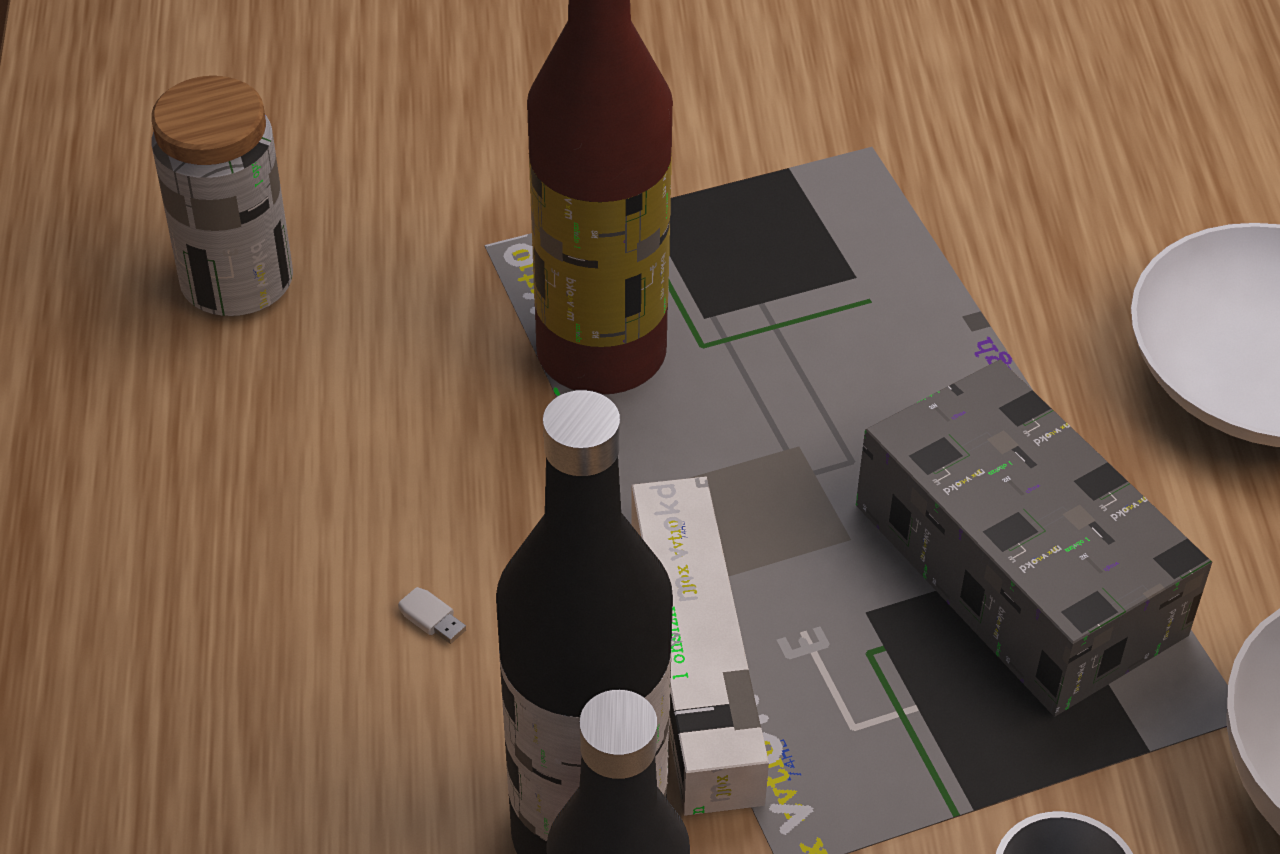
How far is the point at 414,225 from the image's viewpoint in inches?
55.10

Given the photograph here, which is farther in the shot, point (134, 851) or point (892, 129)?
point (892, 129)

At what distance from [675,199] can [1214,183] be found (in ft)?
1.11

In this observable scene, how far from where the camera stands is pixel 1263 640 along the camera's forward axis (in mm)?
1129

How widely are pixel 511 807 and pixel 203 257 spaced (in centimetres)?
40.0

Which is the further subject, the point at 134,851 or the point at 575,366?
the point at 575,366

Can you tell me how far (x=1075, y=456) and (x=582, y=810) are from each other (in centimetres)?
39.6

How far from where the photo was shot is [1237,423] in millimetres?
1241

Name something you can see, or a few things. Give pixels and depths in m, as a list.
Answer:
- box (703, 653): 1.140 m

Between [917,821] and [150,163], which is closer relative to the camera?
[917,821]

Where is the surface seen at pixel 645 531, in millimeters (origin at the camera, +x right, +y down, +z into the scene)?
(3, 54, 1191)

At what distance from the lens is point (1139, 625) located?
3.771 feet

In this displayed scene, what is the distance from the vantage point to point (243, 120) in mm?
1259

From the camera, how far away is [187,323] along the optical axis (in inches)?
52.89

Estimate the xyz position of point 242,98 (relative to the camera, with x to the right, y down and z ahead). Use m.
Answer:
(-0.221, -0.182, 1.271)

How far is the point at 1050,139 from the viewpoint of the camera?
145.6 cm

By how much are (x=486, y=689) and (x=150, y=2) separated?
61.1 centimetres

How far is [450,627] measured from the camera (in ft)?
3.91
